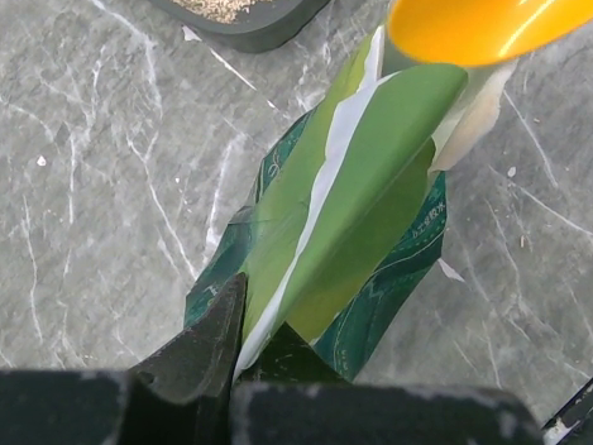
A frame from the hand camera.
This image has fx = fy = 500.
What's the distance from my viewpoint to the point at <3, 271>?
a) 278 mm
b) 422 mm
b

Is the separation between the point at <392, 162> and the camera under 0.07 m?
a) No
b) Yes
a

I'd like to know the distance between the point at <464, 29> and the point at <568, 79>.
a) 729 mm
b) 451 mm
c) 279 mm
c

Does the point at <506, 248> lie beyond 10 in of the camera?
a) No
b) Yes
b

